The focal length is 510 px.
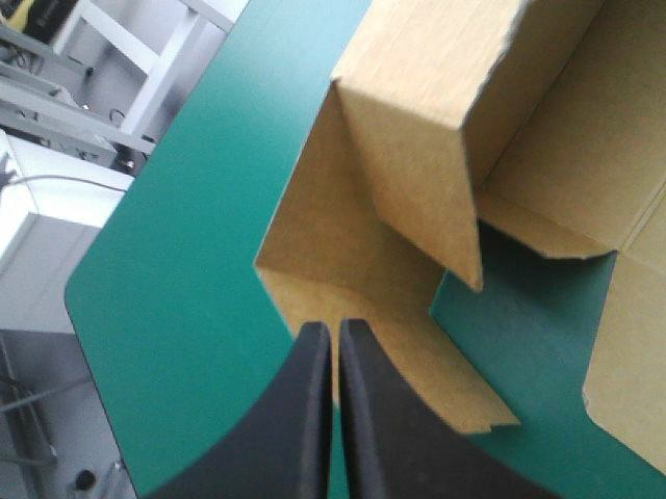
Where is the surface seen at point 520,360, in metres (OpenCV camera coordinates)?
(0.125, 0.089, 0.337)

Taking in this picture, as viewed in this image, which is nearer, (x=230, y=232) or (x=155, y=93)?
(x=230, y=232)

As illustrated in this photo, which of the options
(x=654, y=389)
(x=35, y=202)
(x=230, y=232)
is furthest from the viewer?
(x=35, y=202)

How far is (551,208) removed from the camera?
346mm

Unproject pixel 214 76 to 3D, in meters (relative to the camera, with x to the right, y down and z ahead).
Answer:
(-0.133, -0.173, 0.603)

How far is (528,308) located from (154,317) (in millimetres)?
395

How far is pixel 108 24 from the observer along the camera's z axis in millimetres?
2040

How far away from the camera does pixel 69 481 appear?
177.6 cm

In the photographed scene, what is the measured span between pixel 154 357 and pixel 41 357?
1745 millimetres

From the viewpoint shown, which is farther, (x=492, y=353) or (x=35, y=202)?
(x=35, y=202)

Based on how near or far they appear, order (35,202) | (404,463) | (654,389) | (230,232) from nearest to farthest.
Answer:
1. (404,463)
2. (654,389)
3. (230,232)
4. (35,202)

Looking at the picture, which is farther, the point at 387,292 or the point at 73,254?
the point at 73,254

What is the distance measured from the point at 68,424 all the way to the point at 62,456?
10.6 cm

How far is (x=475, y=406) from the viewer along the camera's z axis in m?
0.304

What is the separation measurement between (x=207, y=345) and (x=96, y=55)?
6.651ft

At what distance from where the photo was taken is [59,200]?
1.352 metres

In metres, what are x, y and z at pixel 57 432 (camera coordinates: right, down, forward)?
(-0.976, 0.756, 1.875)

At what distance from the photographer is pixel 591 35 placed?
14.06 inches

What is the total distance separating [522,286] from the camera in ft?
1.135

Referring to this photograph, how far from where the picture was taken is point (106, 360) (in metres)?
0.596

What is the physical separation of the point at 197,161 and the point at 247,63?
0.123 meters

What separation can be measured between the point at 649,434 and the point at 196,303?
0.401 metres

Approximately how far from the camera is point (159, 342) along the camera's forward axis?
0.551 m
